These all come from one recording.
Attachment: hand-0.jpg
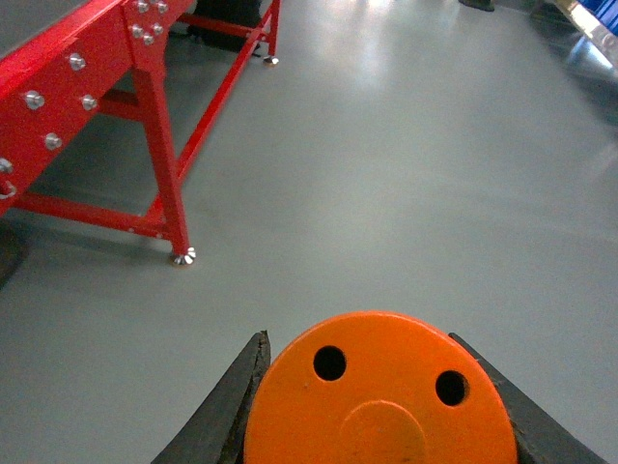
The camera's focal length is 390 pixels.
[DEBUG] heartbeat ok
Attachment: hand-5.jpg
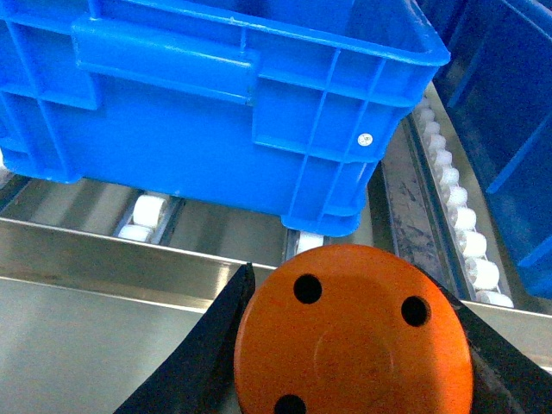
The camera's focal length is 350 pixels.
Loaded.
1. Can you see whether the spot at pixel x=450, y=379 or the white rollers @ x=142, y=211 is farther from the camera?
The white rollers @ x=142, y=211
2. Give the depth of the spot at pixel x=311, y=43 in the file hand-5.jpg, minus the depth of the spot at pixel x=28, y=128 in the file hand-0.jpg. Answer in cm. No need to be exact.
-23 cm
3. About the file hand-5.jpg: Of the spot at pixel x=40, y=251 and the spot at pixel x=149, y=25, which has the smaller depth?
The spot at pixel x=149, y=25
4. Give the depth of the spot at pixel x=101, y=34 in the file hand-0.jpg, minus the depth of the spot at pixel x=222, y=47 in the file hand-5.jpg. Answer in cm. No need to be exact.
33 cm
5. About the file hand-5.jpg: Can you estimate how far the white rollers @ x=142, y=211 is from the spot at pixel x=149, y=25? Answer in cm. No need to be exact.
16 cm
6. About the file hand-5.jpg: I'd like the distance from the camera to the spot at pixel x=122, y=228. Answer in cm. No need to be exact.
29 cm
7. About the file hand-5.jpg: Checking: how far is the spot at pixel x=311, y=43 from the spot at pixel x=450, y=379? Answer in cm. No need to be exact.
18 cm
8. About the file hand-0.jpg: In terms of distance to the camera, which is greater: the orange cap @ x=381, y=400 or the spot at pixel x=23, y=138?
The spot at pixel x=23, y=138
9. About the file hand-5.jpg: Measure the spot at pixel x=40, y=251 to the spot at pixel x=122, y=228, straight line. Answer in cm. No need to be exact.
6 cm
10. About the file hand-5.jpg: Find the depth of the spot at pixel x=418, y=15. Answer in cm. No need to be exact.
26 cm
